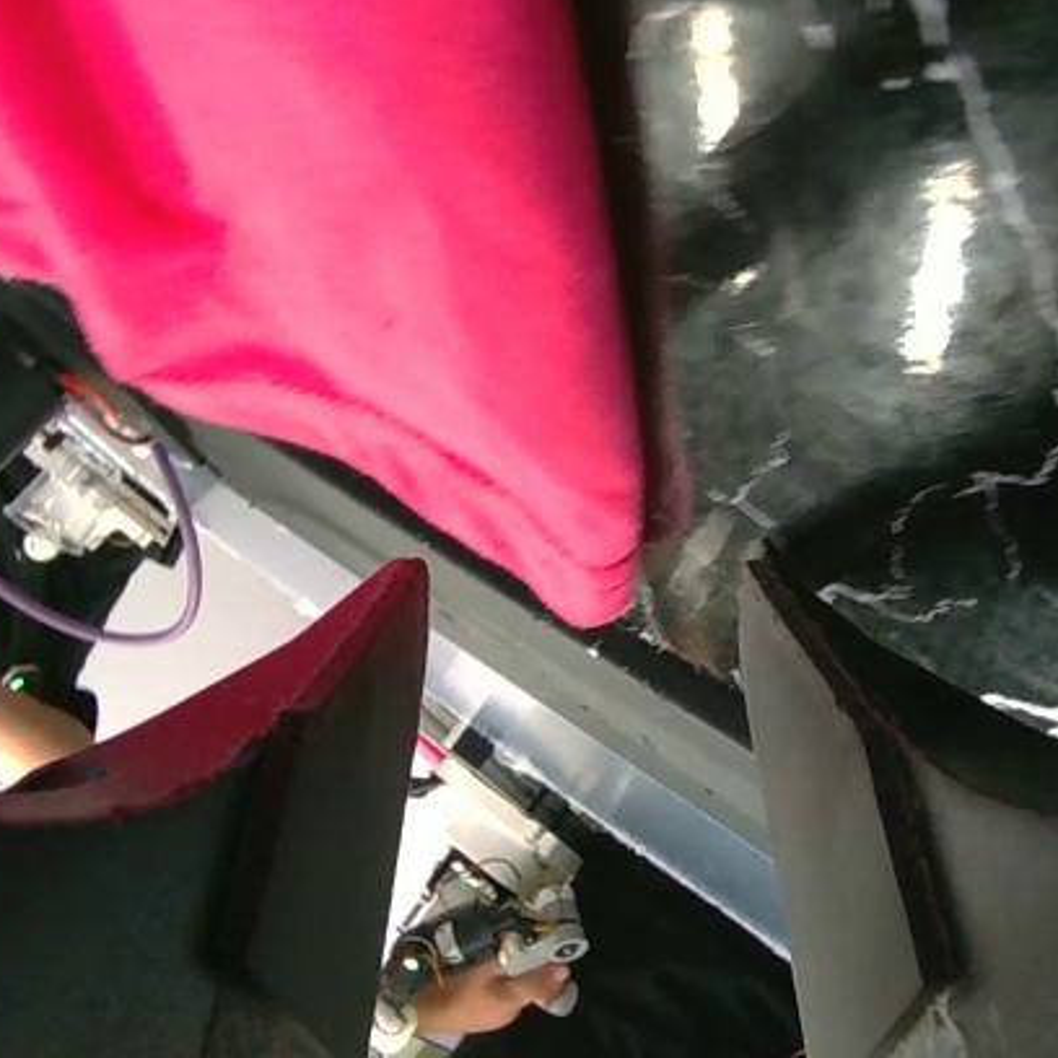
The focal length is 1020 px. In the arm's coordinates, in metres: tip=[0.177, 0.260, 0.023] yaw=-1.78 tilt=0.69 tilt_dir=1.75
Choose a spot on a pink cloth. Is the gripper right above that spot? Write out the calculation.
Pink cloth: at (361, 110)
Going straight down, the gripper lands at: (610, 543)
Offset right in the image ~ -0.025 m
Offset up in the image ~ 0.075 m
Image right, in the arm's axes = (cos(yaw), sin(yaw)) = (cos(-1.78), sin(-1.78)) = (-0.208, -0.978)
Image up, in the arm's axes = (-sin(yaw), cos(yaw)) = (0.978, -0.208)
Move = offset right * image right + offset up * image up = -0.025 * (-0.208, -0.978) + 0.075 * (0.978, -0.208) = (0.079, 0.009) m
Target = tip + move = (0.177, 0.260) + (0.079, 0.009) = (0.256, 0.269) m
Length of the move = sqrt(0.079**2 + 0.009**2) = 0.080 m
Lined up (within 0.02 m)? 0.080 >= 0.02, so no
